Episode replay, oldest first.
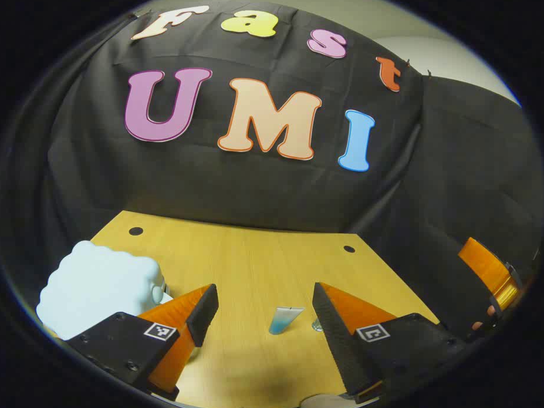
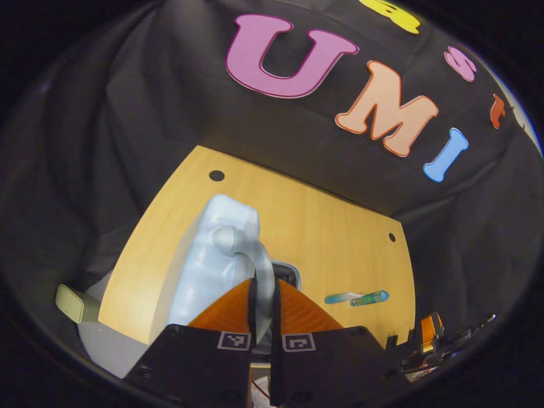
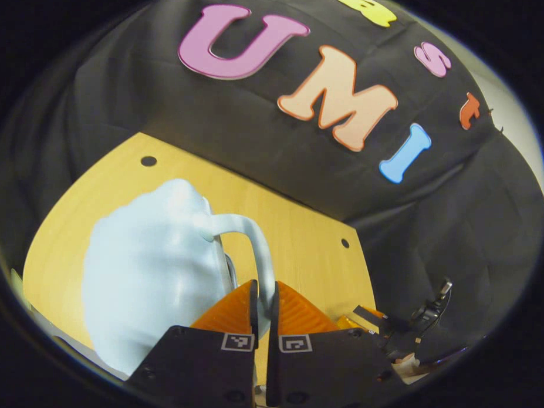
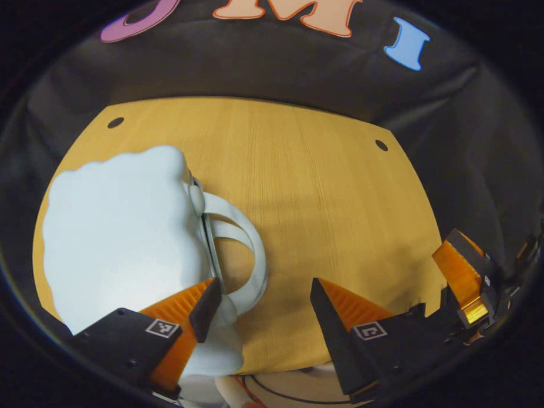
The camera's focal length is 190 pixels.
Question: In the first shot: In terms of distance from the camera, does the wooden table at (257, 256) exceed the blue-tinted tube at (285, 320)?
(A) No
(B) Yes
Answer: B

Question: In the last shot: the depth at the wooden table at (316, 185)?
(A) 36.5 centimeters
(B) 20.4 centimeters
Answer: A

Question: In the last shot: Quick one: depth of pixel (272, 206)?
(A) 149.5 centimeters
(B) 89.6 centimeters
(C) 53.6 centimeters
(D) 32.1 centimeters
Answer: D

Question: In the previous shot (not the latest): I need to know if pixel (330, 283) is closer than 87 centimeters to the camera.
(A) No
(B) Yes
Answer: B

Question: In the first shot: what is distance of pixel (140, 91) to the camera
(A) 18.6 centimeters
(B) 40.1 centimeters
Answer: B

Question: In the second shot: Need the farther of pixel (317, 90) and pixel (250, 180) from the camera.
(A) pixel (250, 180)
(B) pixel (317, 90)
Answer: A

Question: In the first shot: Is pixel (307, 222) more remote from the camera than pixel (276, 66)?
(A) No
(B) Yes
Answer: B

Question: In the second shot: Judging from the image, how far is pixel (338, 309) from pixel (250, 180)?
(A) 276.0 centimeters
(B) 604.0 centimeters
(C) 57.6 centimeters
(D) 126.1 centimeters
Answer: C

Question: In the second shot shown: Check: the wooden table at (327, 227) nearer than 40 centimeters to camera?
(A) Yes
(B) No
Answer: B

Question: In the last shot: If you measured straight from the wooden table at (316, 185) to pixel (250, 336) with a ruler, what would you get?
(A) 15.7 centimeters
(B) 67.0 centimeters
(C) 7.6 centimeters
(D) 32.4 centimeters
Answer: D

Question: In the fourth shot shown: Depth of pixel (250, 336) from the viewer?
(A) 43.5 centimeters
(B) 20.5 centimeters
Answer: B

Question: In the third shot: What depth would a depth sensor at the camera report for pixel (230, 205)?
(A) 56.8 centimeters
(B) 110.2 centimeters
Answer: A

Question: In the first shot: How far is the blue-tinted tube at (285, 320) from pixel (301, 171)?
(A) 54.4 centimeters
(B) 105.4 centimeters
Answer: A

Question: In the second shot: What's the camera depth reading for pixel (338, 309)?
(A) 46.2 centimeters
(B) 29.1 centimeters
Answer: A

